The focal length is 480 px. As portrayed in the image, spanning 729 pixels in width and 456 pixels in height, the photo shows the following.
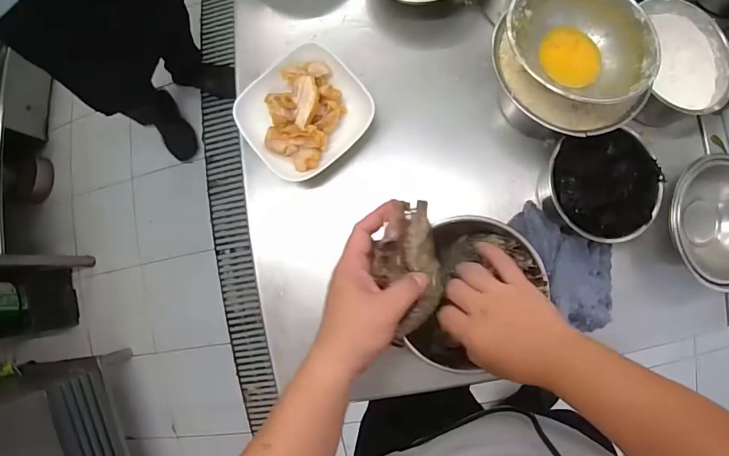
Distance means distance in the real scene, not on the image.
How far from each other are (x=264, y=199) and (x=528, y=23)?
0.382m

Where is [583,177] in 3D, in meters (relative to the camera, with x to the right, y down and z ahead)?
(0.237, -0.059, 0.487)

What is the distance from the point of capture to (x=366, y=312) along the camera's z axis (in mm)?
415

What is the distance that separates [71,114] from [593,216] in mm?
1920

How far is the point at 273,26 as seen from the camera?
2.095ft

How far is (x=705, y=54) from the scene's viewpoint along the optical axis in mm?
485

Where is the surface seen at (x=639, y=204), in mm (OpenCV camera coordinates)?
(302, -31, 470)

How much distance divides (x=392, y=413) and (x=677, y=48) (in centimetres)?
71.4

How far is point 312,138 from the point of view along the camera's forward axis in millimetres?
576

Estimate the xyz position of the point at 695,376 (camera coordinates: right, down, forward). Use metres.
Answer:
(1.131, 0.504, 1.314)

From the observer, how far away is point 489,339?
43.0 centimetres

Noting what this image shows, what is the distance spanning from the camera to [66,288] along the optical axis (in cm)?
153.9

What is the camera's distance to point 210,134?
1.553 metres

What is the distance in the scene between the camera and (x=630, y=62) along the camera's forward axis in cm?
41.7

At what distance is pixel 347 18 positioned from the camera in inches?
24.73

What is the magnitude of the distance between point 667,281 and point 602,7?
40.9 centimetres
